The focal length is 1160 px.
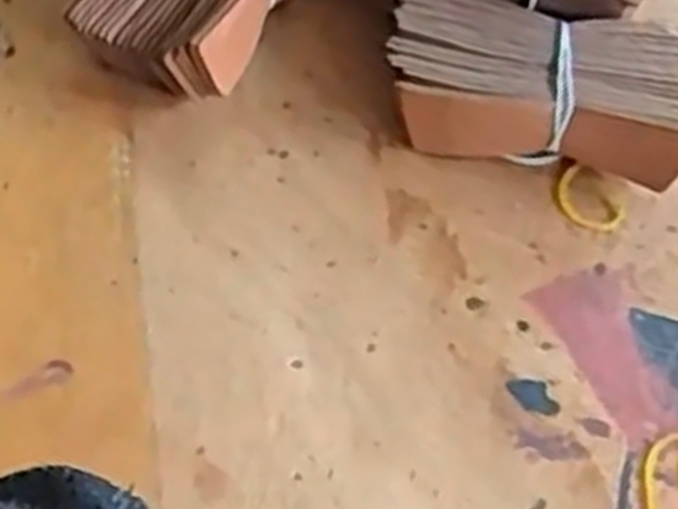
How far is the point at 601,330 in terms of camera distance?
1.548ft

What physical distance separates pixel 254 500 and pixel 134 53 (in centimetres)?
19.6

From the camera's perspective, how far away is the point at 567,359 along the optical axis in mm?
457

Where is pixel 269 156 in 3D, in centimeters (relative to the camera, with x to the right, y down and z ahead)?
(-3.1, -4.2, 49.7)

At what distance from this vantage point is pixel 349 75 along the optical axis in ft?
1.736

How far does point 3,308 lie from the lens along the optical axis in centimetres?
43.3

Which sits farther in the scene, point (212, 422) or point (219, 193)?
point (219, 193)

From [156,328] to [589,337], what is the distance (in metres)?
0.169

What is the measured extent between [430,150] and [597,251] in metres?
0.080

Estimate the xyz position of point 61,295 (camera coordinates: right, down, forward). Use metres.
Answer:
(-0.107, 0.016, 0.441)

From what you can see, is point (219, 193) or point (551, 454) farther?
point (219, 193)

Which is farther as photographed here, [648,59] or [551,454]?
[648,59]

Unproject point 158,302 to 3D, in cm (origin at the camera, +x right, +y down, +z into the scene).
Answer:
(-7.1, 1.9, 44.7)

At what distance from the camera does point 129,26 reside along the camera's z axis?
0.485 meters

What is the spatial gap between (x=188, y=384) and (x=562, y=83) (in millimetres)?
201

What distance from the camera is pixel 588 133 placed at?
1.622 ft

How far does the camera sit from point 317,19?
547 mm

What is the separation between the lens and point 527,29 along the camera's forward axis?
20.35 inches

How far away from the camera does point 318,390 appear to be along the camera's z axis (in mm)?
435

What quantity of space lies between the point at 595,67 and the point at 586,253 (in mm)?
83

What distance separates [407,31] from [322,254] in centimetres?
10.8
